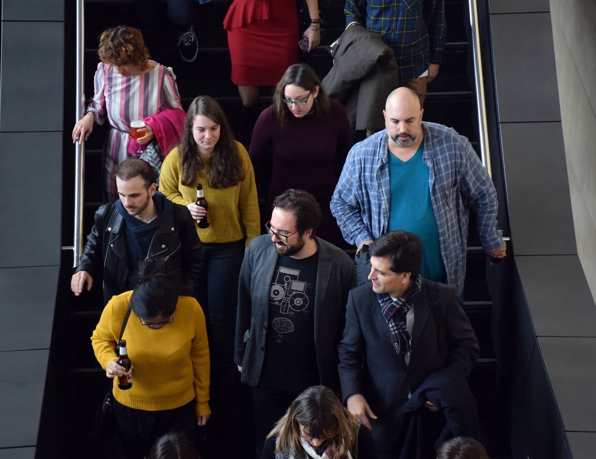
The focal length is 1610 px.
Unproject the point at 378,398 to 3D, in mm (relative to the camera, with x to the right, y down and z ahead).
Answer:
(436, 912, 8695)

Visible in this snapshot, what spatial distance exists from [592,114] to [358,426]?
903cm

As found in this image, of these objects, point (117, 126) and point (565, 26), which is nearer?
point (117, 126)

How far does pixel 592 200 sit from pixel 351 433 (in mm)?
9932

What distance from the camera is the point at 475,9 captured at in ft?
42.3

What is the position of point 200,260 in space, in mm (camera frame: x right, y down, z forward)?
(-593, 191, 9789)

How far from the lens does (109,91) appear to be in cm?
1116

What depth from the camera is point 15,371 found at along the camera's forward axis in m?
9.58

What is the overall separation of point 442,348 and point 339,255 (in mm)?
920

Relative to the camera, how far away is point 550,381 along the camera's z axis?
9.27 metres

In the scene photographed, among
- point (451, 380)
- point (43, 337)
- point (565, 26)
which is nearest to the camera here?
point (451, 380)

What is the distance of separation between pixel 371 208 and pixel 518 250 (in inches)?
58.6

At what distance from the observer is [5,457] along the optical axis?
8687 millimetres

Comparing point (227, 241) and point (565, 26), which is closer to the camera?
point (227, 241)

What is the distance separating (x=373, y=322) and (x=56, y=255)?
3120 mm

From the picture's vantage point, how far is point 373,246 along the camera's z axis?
8336 mm

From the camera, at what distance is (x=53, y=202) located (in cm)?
1123

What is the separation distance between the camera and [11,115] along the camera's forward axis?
11828 millimetres

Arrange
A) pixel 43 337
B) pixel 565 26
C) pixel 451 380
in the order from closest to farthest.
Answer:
pixel 451 380, pixel 43 337, pixel 565 26

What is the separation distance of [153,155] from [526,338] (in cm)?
284

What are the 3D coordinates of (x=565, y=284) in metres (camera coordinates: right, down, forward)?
(1.73, 0.35, 10.40)

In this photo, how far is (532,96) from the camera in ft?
39.0

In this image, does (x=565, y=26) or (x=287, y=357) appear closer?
(x=287, y=357)
